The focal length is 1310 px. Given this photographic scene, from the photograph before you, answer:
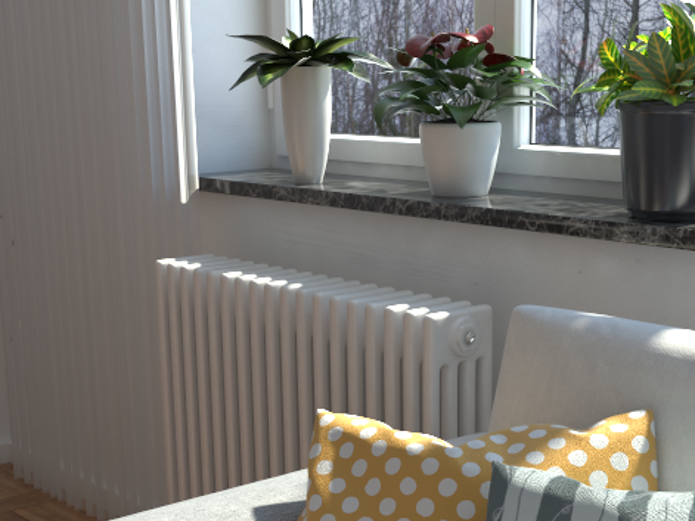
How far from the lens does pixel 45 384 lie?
11.8 feet

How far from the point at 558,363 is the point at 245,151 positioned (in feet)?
5.01

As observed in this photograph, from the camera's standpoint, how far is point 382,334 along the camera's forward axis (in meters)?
2.25

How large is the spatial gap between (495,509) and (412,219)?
3.58 ft

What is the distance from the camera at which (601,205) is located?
88.9 inches

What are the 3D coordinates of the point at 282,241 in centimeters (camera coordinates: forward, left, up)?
(279, 14, 4)

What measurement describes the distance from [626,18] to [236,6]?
1.05 m

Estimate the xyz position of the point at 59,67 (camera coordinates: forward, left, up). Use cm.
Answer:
(330, 71, 47)

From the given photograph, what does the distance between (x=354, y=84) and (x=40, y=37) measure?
91 cm

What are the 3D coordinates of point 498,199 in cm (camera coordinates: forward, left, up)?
(238, -27, 11)

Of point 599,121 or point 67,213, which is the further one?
point 67,213

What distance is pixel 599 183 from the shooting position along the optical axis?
2390 millimetres

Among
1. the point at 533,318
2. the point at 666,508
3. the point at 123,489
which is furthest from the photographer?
the point at 123,489

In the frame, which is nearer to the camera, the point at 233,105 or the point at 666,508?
the point at 666,508

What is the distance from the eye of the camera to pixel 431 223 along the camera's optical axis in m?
2.42

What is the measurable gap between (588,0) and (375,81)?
2.02ft

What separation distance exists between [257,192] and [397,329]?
27.2 inches

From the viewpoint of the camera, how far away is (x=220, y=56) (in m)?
3.05

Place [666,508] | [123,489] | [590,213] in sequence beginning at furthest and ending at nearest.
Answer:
[123,489], [590,213], [666,508]

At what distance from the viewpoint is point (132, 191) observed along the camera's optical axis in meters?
3.09

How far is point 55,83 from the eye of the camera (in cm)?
331

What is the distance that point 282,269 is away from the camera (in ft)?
8.72

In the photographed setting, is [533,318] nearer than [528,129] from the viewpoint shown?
Yes
